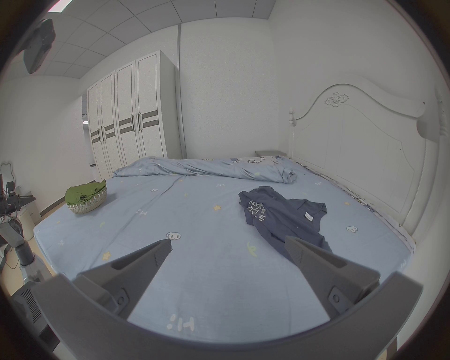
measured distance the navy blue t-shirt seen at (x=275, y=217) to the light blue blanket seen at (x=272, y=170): 41.9cm
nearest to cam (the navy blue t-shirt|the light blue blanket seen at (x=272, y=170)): the navy blue t-shirt
